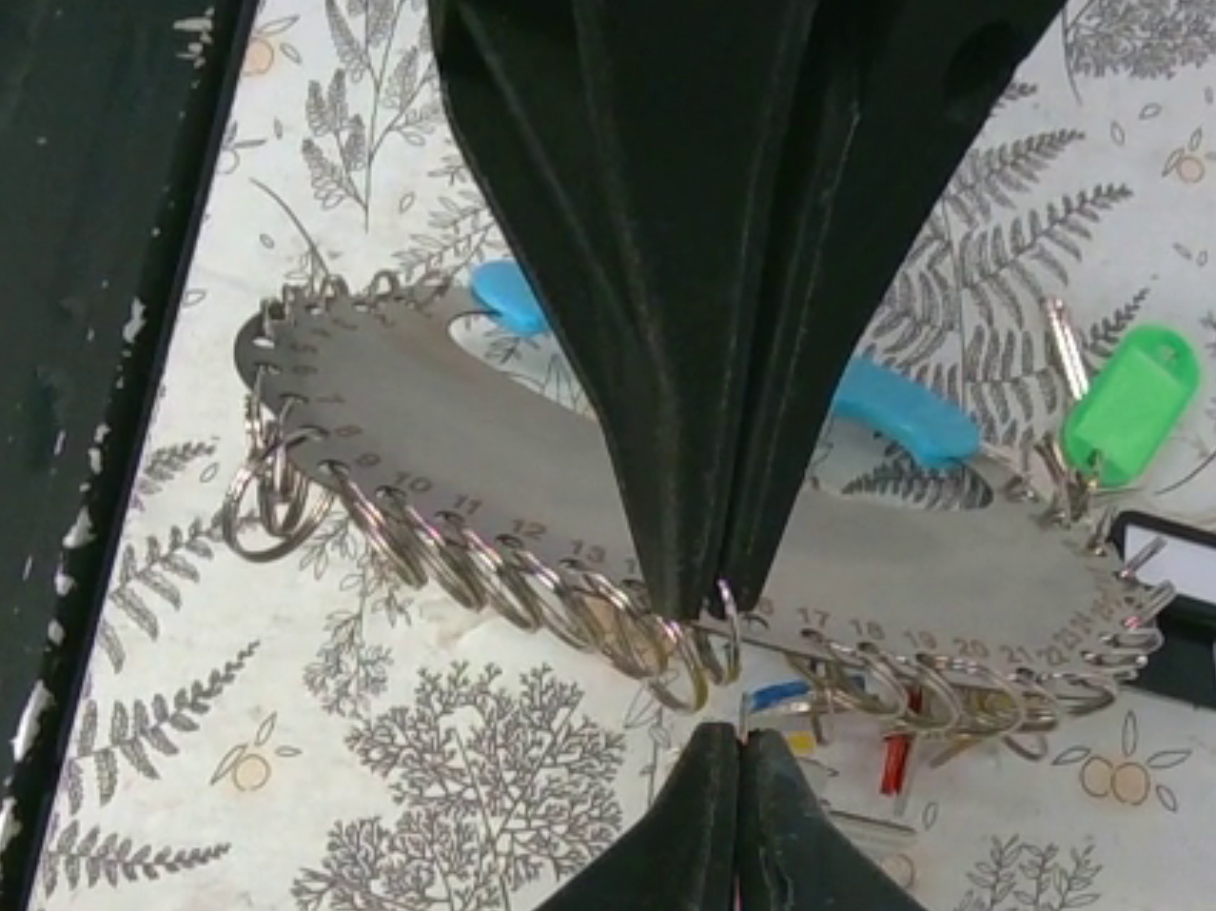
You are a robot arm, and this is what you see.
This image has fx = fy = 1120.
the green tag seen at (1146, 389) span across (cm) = 2.1
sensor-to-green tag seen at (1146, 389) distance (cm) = 26.3
